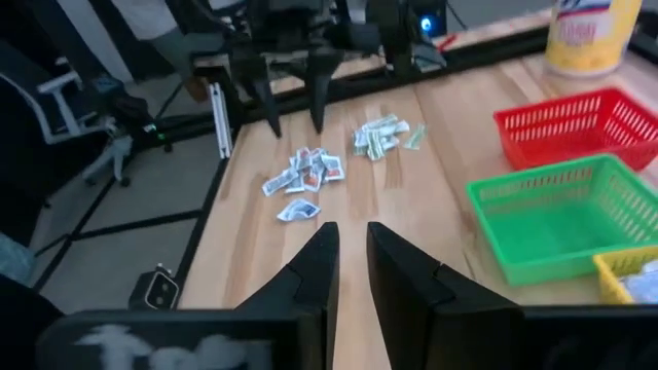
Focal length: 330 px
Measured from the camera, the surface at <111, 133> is 104 in away.
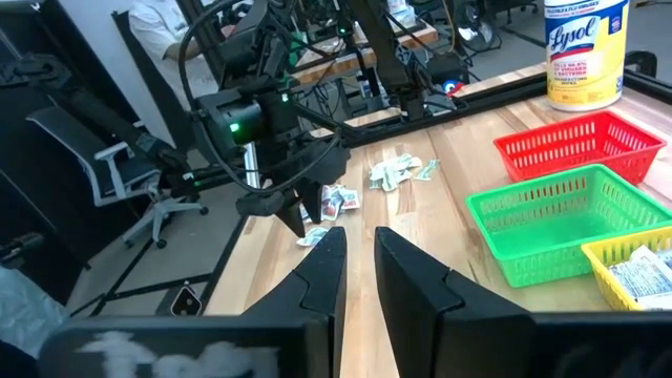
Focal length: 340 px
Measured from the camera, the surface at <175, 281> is 82 in away.
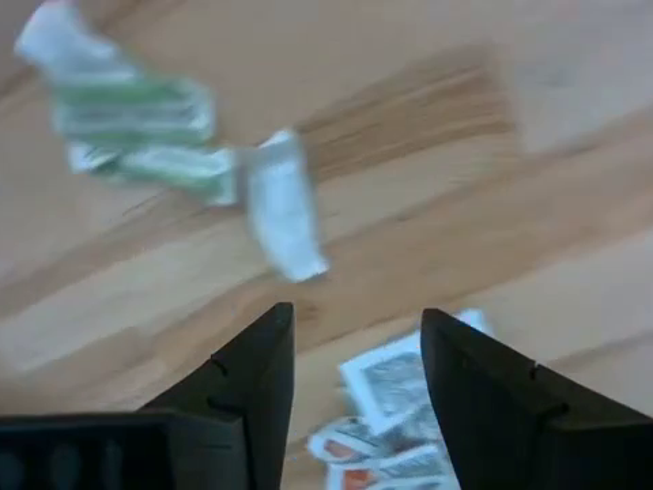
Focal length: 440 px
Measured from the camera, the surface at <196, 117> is 6 in away.
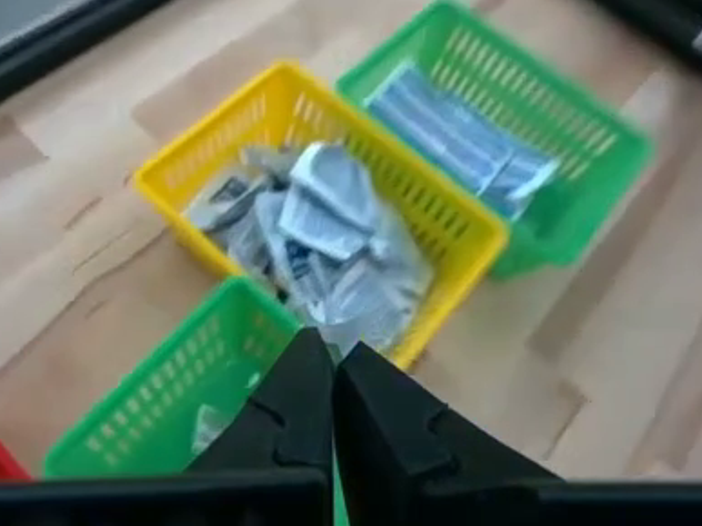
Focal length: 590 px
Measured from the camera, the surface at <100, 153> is 13 in away.
